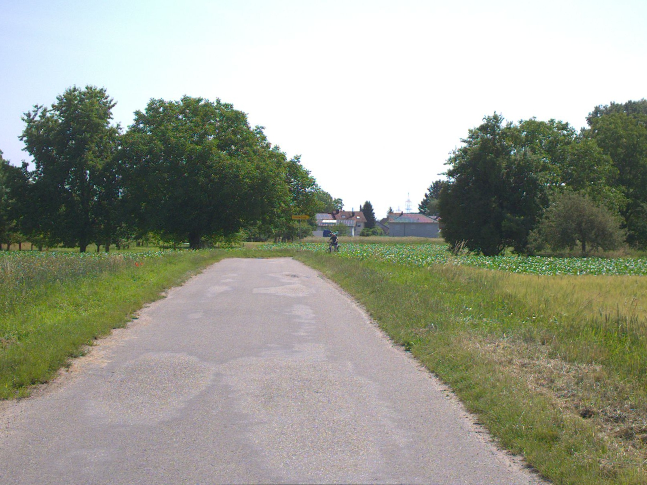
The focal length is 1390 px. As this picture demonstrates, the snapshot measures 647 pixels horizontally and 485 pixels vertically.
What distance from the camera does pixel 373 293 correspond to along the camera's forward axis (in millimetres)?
26080

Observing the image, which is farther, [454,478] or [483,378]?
[483,378]

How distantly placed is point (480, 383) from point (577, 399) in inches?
43.0

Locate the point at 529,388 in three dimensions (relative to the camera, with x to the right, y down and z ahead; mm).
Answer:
(1656, 1171, 11182)

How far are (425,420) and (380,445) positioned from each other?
121 cm

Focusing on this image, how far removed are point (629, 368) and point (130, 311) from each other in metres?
10.6

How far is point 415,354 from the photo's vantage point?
15576 mm

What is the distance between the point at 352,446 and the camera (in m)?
9.25

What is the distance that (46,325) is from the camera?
57.5ft

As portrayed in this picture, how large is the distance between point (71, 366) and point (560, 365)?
488 cm

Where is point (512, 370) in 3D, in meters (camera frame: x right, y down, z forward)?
(1.74, 1.17, 12.78)

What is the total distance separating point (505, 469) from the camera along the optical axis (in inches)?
338

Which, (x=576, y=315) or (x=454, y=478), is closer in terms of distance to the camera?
(x=454, y=478)

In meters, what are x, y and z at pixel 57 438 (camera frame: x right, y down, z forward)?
(-1.83, 1.34, 9.51)

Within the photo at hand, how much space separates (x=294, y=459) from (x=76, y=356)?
638cm

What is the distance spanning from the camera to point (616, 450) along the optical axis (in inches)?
333

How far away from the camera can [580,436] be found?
9106 mm

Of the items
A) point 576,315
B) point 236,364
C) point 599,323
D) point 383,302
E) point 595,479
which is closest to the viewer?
point 595,479

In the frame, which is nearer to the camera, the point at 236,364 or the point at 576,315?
the point at 236,364

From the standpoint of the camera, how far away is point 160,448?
8.91 meters

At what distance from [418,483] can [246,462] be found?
3.70ft

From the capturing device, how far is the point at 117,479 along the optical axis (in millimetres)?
7992

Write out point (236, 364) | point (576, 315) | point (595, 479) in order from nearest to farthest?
point (595, 479) < point (236, 364) < point (576, 315)
